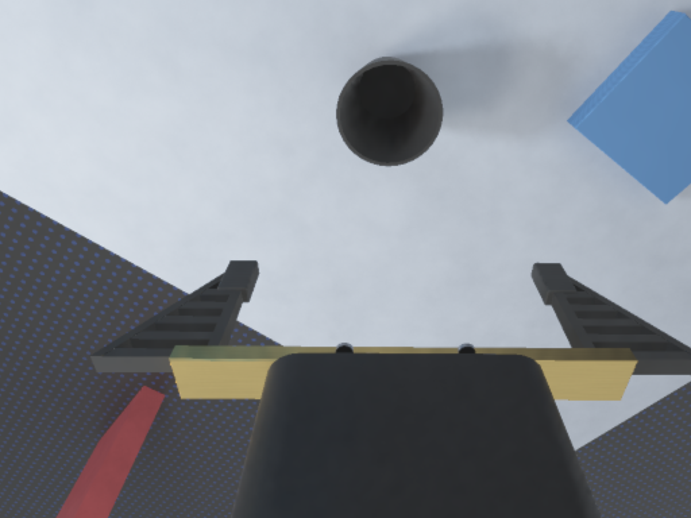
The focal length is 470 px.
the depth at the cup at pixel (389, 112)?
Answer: The cup at pixel (389, 112) is at a depth of 42.8 cm.
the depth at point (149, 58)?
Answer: Point (149, 58) is at a depth of 41.9 cm.
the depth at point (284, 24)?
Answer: Point (284, 24) is at a depth of 39.6 cm.
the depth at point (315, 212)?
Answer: Point (315, 212) is at a depth of 49.6 cm.
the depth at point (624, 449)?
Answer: Point (624, 449) is at a depth of 220.5 cm.
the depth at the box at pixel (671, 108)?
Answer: The box at pixel (671, 108) is at a depth of 39.2 cm.
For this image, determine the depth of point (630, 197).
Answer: Point (630, 197) appears at a camera distance of 46.6 cm.
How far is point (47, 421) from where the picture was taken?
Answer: The camera sees point (47, 421) at a depth of 224.3 cm.
